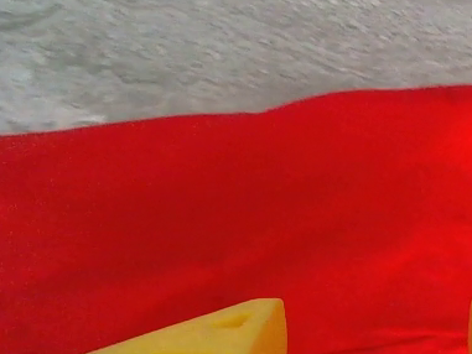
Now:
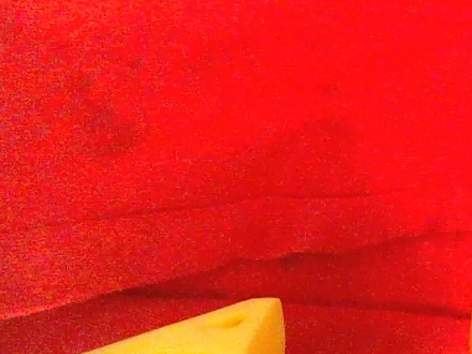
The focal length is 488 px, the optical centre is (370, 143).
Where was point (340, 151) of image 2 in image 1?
hidden
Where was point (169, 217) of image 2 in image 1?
out of view
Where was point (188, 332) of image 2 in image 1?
on the gripper
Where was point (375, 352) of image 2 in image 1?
out of view
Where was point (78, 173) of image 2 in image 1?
out of view
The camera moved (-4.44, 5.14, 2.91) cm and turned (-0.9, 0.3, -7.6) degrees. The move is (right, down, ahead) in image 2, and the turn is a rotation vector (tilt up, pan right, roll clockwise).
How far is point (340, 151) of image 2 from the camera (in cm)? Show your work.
In image 1: hidden, so can't triangulate
Estimated depth ~ 12.2 cm
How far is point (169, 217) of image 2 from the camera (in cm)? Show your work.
In image 1: out of view, so can't triangulate
Estimated depth ~ 11.3 cm
